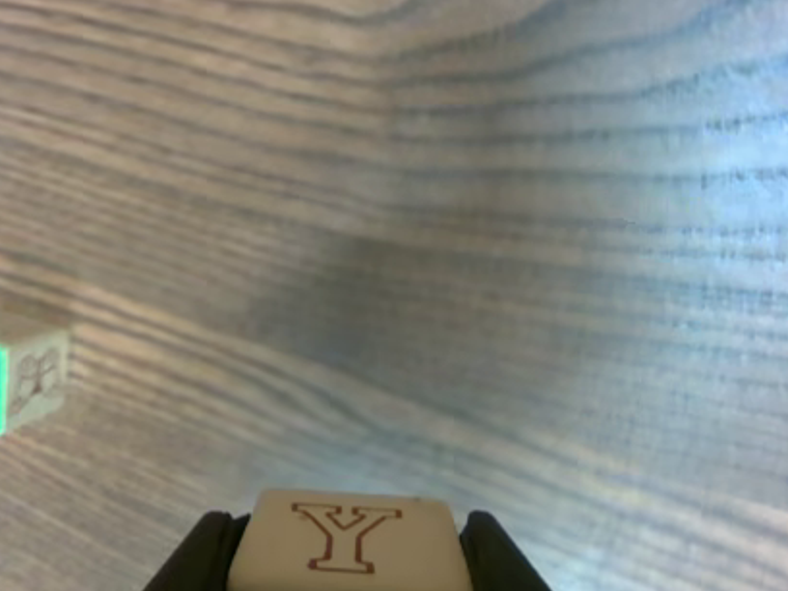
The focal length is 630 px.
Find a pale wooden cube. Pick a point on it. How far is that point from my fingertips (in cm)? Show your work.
Where the fingertips would meet: at (325, 551), depth ≈ 9.5 cm
Pale wooden cube: at (350, 582), depth ≈ 7.7 cm
Ahead = object depth - fingertip depth = 7.7 - 9.5 = -1.8 cm
Right of the fingertips ≈ 0.3 cm
Down from the fingertips ≈ -0.3 cm
Straight-line distance = √(ahead² + right² + down²) = √((-1.8)² + 0.3² + (-0.3)²) = 1.8 cm
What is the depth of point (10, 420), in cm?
19.8
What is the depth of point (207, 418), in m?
0.208
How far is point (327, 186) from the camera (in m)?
0.181
